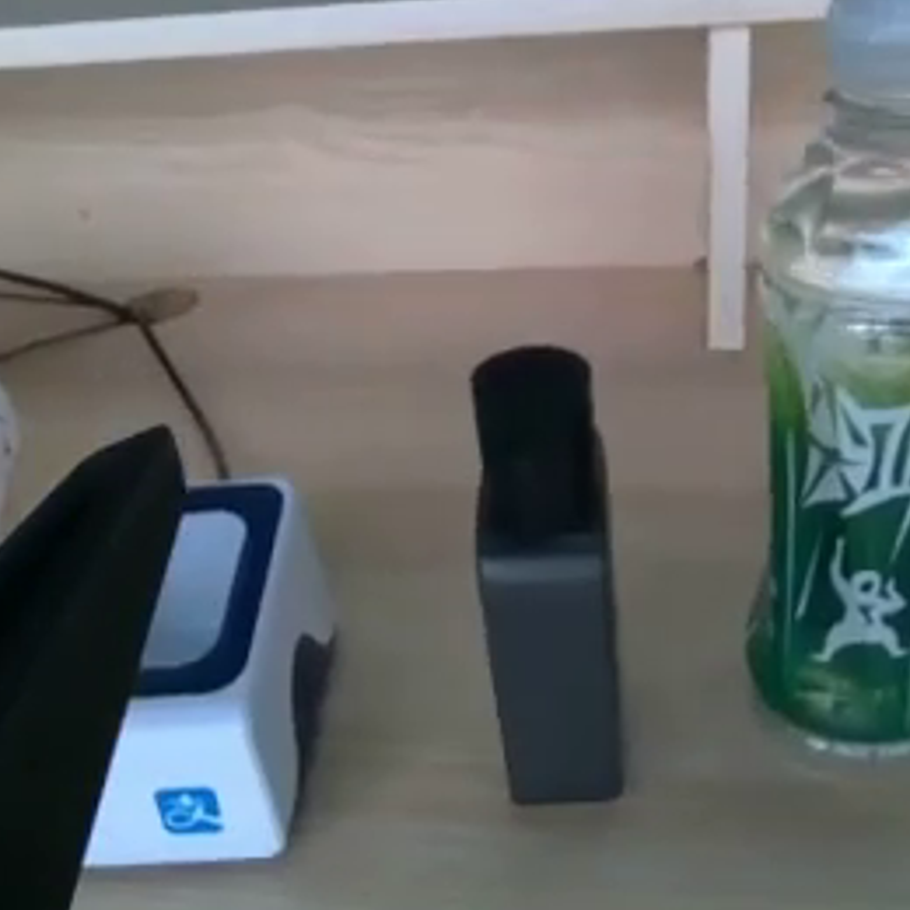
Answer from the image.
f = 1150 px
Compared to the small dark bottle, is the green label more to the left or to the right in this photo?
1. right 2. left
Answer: 1
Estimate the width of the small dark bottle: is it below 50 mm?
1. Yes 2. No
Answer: 1
